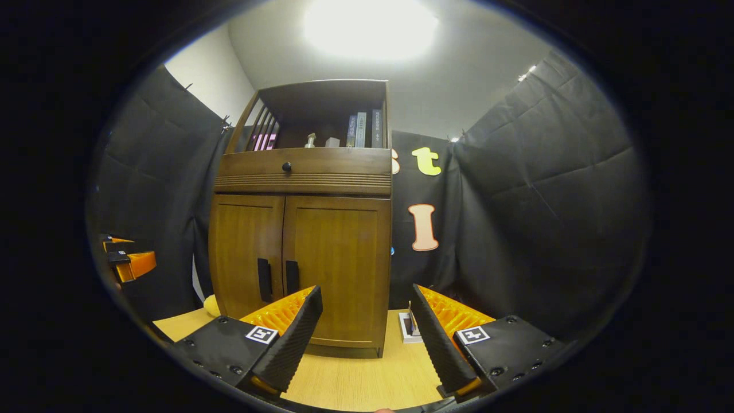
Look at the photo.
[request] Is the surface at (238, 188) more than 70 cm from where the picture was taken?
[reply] No.
